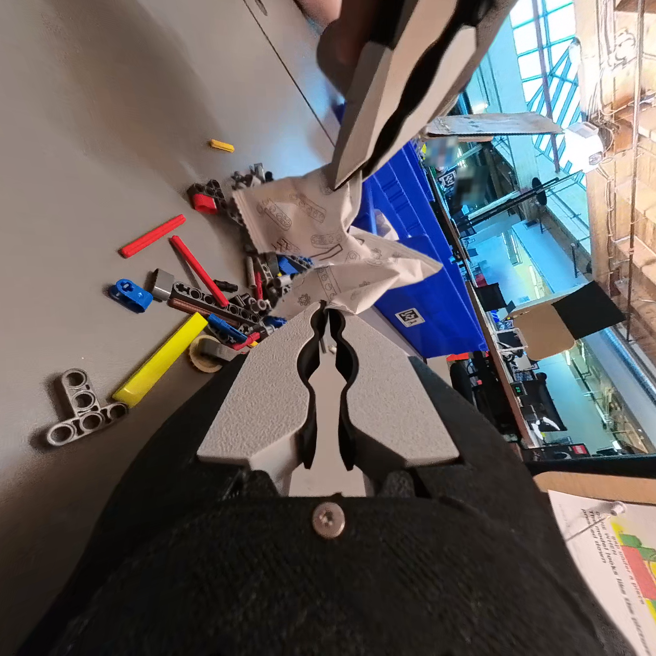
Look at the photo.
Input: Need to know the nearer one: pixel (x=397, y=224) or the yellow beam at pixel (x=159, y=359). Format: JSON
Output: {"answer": "yellow beam at pixel (x=159, y=359)"}
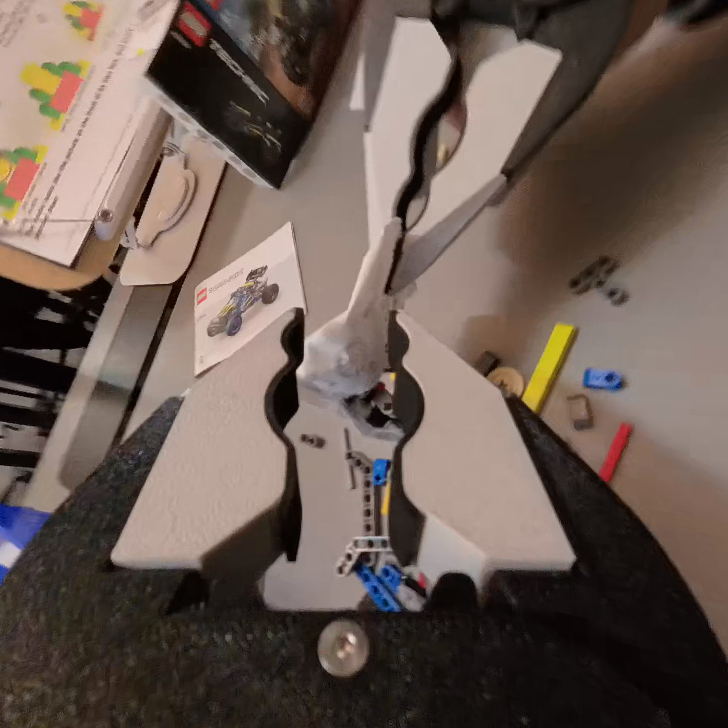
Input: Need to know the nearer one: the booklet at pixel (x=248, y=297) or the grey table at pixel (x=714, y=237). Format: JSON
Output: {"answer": "grey table"}
